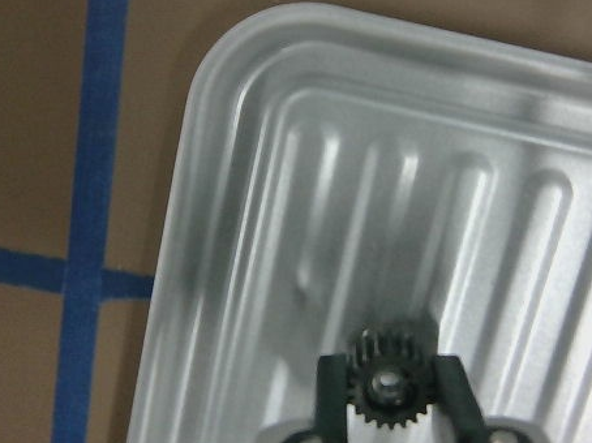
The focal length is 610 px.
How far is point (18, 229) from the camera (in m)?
0.160
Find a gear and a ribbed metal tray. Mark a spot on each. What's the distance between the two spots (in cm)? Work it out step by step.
Gear: at (389, 368), depth ≈ 14.6 cm
Ribbed metal tray: at (381, 170), depth ≈ 15.3 cm
Difference in the image plane ≈ 4.8 cm
Depth difference = 15.3 − 14.6 = 0.7 cm
Straight-line distance = √(difference in the image plane² + depth difference²) = √(4.8² + 0.7²) = 4.9 cm
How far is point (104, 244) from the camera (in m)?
0.160
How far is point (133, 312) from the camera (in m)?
0.163
